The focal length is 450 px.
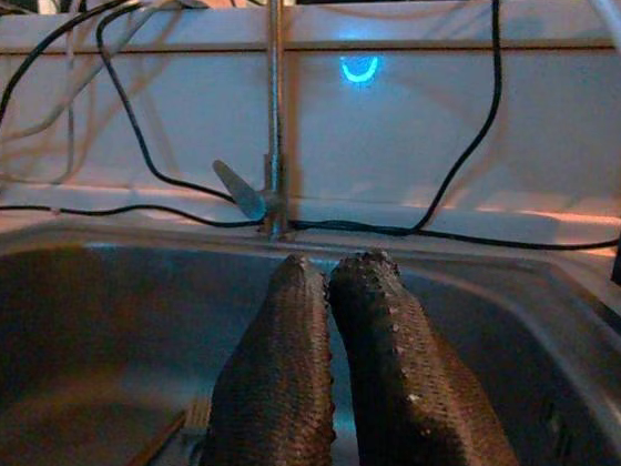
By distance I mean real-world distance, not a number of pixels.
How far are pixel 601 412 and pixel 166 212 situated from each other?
464 millimetres

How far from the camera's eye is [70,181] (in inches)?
22.45

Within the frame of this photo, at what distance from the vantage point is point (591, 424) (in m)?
0.198

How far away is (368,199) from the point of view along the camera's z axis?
1.635 ft

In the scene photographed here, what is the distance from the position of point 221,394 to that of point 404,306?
0.033 meters

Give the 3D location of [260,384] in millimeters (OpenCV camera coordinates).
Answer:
(-7, 21, 61)

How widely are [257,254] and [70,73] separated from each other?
12.03 inches

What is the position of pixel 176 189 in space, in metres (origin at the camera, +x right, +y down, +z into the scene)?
(-0.162, -0.053, 0.536)

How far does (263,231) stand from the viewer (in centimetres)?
47.5

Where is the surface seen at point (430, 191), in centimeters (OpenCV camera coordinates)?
(12.8, -4.4, 47.7)

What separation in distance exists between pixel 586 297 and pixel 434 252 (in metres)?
0.133

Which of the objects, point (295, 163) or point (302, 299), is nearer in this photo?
point (302, 299)

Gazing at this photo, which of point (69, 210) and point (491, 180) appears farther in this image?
point (69, 210)

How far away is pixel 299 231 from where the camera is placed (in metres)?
0.492

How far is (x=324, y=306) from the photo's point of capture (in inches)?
3.18

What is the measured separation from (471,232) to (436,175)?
0.229 ft

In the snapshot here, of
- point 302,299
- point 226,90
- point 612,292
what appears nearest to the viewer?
point 302,299

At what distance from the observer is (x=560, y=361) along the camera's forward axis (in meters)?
0.245

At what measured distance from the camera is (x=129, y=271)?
455 mm

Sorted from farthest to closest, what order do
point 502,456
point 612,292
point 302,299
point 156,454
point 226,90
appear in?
point 226,90 > point 156,454 > point 612,292 > point 302,299 > point 502,456

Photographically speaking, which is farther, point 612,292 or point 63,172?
point 63,172

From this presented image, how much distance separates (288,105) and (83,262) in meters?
0.268

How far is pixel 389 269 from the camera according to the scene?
8.9cm
